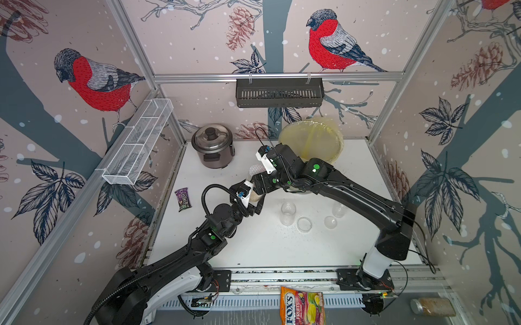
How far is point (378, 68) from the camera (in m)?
0.935
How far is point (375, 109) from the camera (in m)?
1.112
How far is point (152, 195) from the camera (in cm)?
98.7
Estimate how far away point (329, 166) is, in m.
0.507
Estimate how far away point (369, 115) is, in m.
1.147
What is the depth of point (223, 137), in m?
1.000
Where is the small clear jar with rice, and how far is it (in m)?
(288, 208), 0.848 m
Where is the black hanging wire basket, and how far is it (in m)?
(290, 92), 1.084 m
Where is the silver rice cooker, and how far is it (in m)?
(212, 143), 0.994 m
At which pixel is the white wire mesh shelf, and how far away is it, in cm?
(124, 168), 71.1 cm
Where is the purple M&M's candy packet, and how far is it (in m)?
(184, 202), 0.950 m
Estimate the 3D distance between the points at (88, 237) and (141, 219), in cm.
26.3
